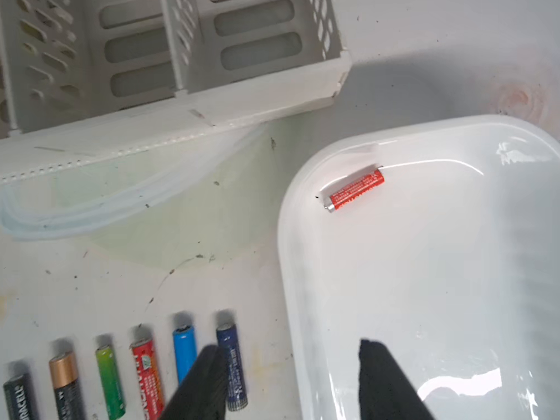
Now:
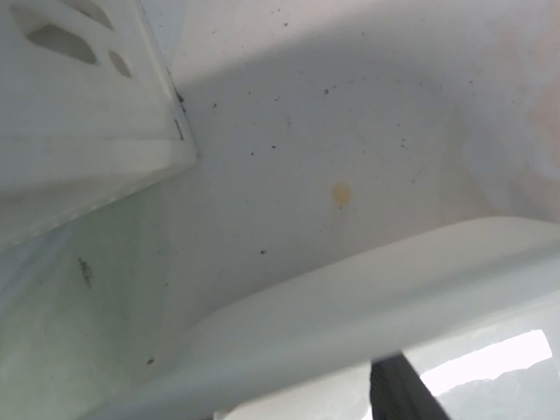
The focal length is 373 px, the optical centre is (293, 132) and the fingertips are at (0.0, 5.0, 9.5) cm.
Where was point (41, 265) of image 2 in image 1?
[252, 137]
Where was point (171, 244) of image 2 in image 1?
[314, 137]
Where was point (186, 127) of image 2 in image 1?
[344, 80]
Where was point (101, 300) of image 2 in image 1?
[278, 156]
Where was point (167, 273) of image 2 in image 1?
[310, 149]
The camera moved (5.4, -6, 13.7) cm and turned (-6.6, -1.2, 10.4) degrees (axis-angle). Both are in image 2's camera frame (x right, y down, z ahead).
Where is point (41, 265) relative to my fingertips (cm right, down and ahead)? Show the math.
In image 1: (252, 137)
Lens distortion: small
Without the rotation = (252, 137) rotated by (6.6, 1.2, -10.4) degrees = (257, 101)
Shift in x = 257 - 41 = 216 px
Pixels from centre = 257 - 293 = -36 px
Depth = (focal length * move right - pixels from centre * move ahead) / shift = (373 * 5.4 - (-36) * 13.7) / 216 = (2014.2 - (-493.2)) / 216 = 2507.4 / 216 = 11.6 cm
Right of the camera: about -7.9 cm
Down from the camera: about 3.8 cm
Offset = (right, down, depth) - fingertips = (-7.9, 3.8, 11.6) - (0.0, 5.0, 9.5) = (-7.9, -1.2, 2.1) cm
Between the fingers? no
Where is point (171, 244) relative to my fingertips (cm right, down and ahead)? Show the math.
In image 1: (314, 137)
Lens distortion: small
Without the rotation = (314, 137) rotated by (6.6, 1.2, -10.4) degrees = (319, 89)
Shift in y = 89 - 244 = -155 px
Pixels from centre = 89 - 132 = -43 px
Depth = (focal length * move down - pixels from centre * move ahead) / shift = (373 * (-6) - (-43) * 13.7) / (-155) = (-2238 - (-589.1)) / (-155) = -1648.9 / (-155) = 10.6 cm
Right of the camera: about -3.5 cm
Down from the camera: about 2.9 cm
Offset = (right, down, depth) - fingertips = (-3.5, 2.9, 10.6) - (0.0, 5.0, 9.5) = (-3.5, -2.1, 1.1) cm
Between the fingers? no
